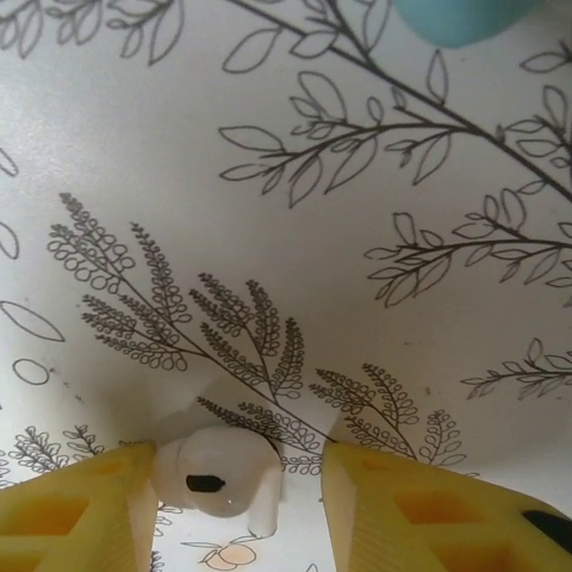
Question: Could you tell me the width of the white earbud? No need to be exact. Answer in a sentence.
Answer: To fit around the white earbud, the fingers should spread 18 mm.

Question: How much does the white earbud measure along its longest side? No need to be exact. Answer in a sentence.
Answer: Along its longest axis, the white earbud measures 26 mm.

